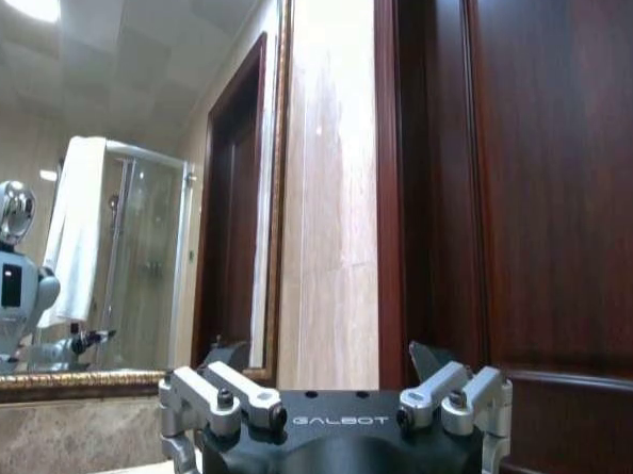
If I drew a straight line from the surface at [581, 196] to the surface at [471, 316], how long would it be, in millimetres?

265 millimetres.

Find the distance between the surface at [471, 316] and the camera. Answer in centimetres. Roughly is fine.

76 centimetres.

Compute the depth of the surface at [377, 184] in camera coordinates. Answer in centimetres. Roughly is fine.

88 centimetres.

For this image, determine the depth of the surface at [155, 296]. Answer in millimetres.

2312 millimetres.

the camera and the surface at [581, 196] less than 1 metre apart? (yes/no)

Yes.

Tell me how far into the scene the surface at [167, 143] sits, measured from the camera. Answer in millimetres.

2723 millimetres.

